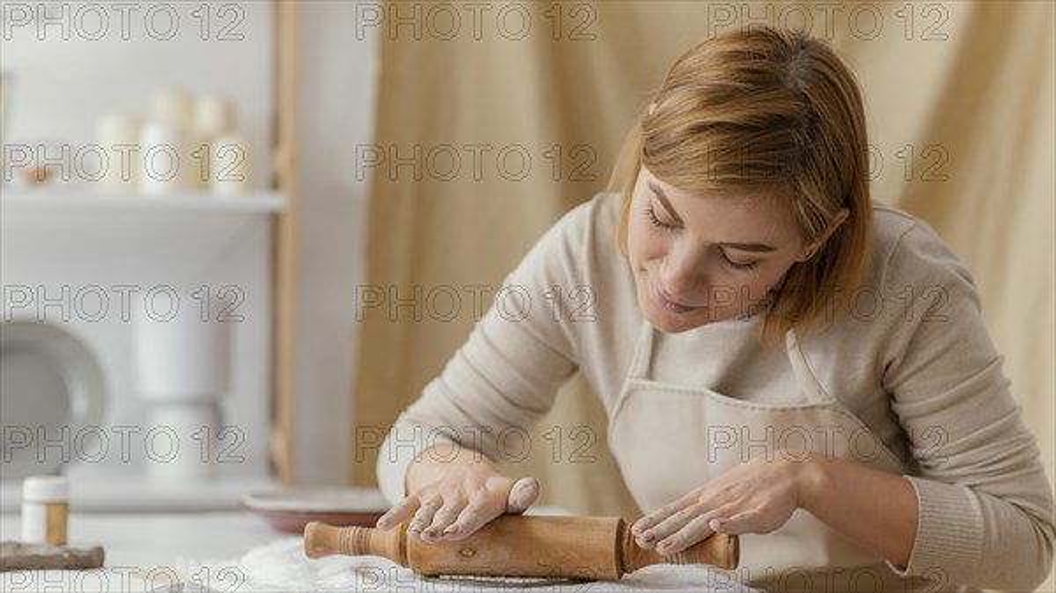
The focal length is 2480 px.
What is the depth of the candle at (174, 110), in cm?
349.8
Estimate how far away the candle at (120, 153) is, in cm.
341.9
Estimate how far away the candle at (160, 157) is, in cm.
337.0
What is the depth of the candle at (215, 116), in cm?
350.5
